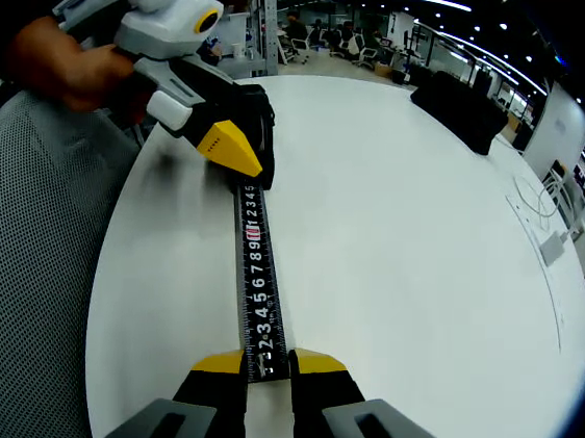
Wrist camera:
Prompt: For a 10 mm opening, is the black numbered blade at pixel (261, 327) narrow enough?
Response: no

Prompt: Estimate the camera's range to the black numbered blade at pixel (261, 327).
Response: 11.8 cm

